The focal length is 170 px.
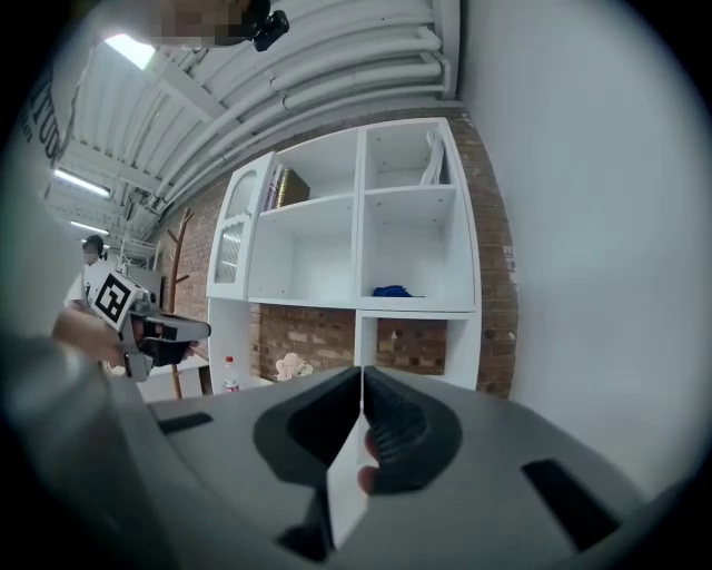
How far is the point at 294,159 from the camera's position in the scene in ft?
2.058

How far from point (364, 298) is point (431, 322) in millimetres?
380

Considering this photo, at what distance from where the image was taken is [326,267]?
0.718 m

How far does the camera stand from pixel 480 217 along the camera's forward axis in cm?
64.1

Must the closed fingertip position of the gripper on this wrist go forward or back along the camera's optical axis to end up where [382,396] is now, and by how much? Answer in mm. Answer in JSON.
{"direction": "back", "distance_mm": 25}

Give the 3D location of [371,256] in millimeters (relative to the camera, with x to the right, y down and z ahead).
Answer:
(32, -85, 526)

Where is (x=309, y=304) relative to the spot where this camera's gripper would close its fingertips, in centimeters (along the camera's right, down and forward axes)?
(-13.5, 0.6, 34.9)

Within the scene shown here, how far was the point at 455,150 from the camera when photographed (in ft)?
1.276

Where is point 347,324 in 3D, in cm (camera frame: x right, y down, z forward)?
(-5.9, 18.4, 74.0)

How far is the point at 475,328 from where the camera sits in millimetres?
333

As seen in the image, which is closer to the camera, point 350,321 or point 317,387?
point 317,387

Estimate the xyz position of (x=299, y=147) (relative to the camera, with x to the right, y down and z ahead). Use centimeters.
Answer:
(-25.5, -56.8, 56.6)

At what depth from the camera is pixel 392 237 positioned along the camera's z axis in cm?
65.3

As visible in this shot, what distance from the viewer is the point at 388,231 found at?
2.163 feet

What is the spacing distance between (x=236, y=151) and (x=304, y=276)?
4.795 ft

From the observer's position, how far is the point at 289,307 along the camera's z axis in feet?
2.740

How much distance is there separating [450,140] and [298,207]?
0.540 metres

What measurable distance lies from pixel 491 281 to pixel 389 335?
489mm

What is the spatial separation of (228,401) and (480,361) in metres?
0.806

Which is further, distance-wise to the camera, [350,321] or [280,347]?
[280,347]

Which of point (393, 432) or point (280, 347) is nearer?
point (393, 432)

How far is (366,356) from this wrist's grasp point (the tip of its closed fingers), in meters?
0.389

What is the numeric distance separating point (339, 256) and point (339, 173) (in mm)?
422

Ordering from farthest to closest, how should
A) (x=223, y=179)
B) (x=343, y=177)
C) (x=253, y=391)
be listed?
1. (x=223, y=179)
2. (x=343, y=177)
3. (x=253, y=391)

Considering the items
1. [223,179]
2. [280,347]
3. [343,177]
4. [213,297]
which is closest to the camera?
[213,297]

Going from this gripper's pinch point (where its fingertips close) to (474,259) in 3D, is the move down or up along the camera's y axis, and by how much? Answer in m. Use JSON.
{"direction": "up", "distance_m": 0.108}

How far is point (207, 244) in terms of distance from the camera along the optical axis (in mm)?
1176
